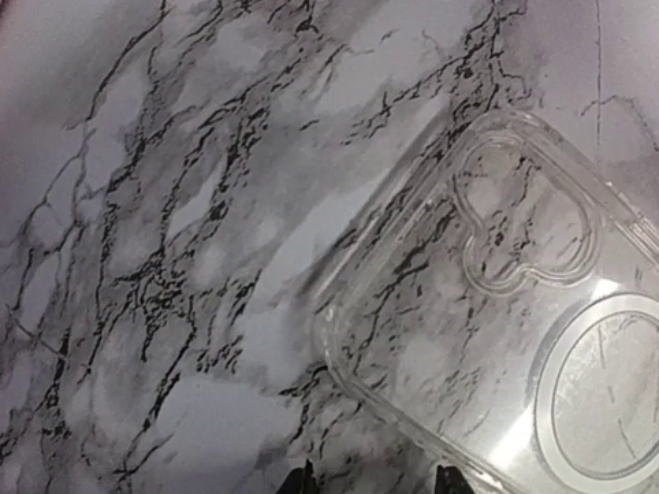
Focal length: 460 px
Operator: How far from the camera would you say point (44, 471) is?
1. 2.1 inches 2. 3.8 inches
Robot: 2
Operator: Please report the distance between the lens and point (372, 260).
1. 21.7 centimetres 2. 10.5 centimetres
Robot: 2
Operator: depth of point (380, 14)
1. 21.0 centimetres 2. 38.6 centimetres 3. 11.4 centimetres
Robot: 3
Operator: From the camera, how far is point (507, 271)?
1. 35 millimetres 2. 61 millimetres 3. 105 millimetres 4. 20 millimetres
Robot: 3
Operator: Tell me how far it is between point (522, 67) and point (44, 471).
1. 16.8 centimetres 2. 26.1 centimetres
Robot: 1
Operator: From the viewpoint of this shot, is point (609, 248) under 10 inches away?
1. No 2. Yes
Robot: 2
